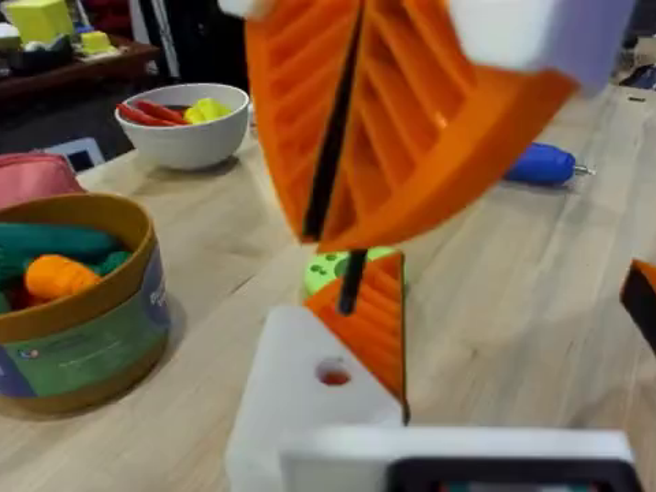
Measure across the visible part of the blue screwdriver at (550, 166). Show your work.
Physical size ≈ 4.3 cm
Endpoints: (549, 185), (552, 147)
Apparent size = √((552 - 549)² + (185 - 147)²) = 38 px
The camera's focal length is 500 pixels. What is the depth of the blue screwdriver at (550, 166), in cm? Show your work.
Distance from the camera = focal length · physical size / apparent size = 500 · 4.3 / 38 = 56.6 cm
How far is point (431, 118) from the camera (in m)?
0.110
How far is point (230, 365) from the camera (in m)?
0.366
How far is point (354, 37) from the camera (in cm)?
12.4
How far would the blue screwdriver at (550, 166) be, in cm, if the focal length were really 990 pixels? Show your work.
Distance from the camera = focal length · physical size / apparent size = 990 · 4.3 / 38 = 112.0 cm
